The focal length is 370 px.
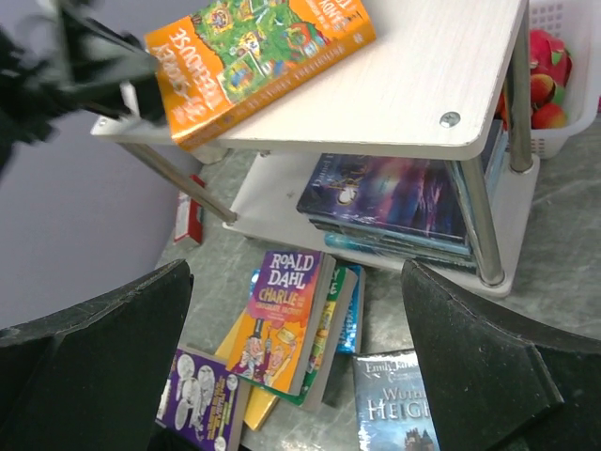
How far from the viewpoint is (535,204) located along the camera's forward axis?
518mm

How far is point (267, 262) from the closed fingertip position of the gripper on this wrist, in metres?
0.462

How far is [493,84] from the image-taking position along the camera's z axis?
8.82 inches

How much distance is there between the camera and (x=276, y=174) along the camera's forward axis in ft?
2.327

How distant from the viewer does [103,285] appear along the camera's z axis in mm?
802

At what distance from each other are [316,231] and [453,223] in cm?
26.0

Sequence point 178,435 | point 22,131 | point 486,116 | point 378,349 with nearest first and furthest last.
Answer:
point 486,116
point 22,131
point 378,349
point 178,435

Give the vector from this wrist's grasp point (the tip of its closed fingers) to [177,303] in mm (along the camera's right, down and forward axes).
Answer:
(-43, 11, -14)

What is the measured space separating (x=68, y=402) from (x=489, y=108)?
239 millimetres

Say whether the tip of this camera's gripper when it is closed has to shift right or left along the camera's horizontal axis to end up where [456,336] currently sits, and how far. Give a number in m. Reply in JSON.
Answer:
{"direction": "right", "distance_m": 0.043}

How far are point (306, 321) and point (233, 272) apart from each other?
0.277m

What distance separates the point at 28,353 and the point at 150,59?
0.315 metres

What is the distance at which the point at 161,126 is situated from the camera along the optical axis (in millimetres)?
404

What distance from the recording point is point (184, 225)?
2.651ft

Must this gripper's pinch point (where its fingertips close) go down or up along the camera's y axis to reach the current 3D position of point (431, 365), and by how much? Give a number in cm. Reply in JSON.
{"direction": "down", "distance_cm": 2.5}

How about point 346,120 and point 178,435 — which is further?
point 178,435

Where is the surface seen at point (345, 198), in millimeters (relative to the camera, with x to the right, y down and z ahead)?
(46, -31, 455)

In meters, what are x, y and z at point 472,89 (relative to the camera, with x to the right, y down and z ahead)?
(0.103, -0.084, 0.229)

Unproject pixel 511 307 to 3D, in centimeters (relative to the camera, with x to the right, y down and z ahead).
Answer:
(26.3, 10.9, 47.4)

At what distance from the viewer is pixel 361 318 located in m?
0.543

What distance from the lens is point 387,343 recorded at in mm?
530

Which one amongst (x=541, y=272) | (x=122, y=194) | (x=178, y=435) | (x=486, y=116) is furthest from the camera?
(x=122, y=194)

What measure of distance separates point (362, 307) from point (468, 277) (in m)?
0.164

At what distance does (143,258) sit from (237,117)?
66.0 cm

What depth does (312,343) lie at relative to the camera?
51.1cm

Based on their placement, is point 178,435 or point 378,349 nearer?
point 378,349

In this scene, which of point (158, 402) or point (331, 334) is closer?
point (158, 402)
